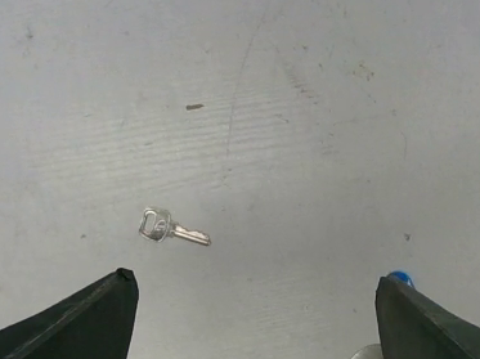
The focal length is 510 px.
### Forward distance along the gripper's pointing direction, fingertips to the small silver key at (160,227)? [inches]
6.0 inches in the pointing direction.

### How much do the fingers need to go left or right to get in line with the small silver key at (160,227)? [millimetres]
Something like 78 millimetres to the left.

